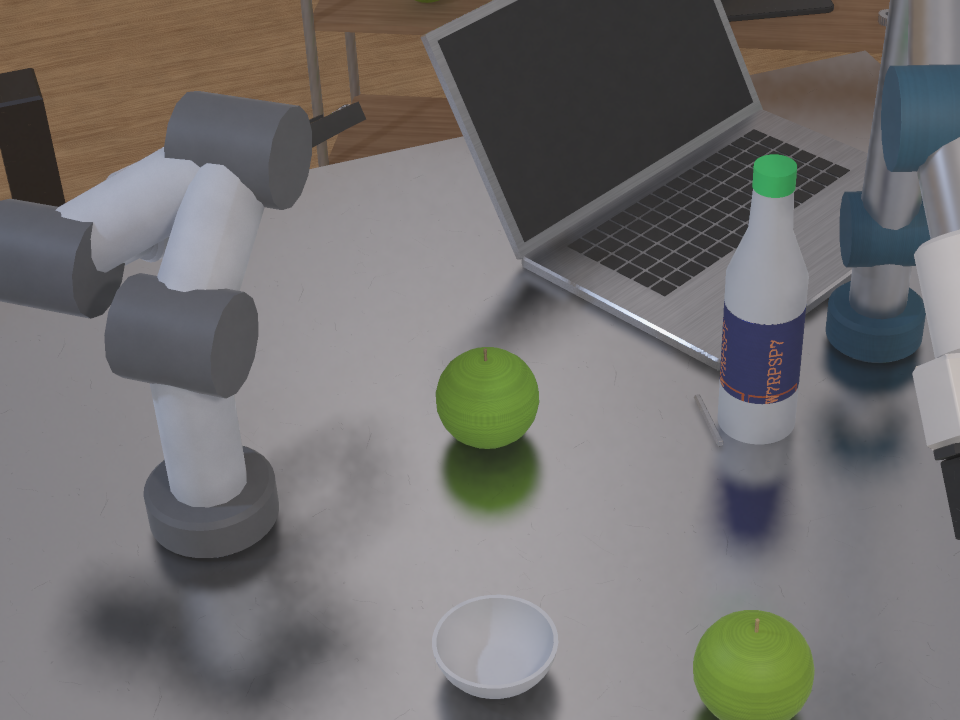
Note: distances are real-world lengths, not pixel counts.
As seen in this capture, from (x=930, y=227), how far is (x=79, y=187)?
8.085 ft

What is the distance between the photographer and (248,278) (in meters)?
1.56

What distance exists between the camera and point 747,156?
1.66 meters

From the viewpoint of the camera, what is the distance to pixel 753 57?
351.6 centimetres

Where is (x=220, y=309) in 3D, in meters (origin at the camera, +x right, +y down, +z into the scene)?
(-0.172, -0.033, 1.176)

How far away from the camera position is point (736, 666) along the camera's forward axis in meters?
1.10

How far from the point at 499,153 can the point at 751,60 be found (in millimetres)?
2078

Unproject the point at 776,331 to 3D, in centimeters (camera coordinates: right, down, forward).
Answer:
(21.6, -2.1, 129.3)

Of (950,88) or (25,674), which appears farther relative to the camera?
(25,674)

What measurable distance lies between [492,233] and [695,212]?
183mm

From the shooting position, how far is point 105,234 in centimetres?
122.9

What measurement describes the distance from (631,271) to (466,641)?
0.44 meters

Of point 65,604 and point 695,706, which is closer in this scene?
point 695,706

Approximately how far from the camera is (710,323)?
1462 mm

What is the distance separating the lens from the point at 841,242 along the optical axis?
141.5 centimetres

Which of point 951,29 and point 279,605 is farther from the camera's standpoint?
point 279,605

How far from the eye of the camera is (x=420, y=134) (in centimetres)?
246.4

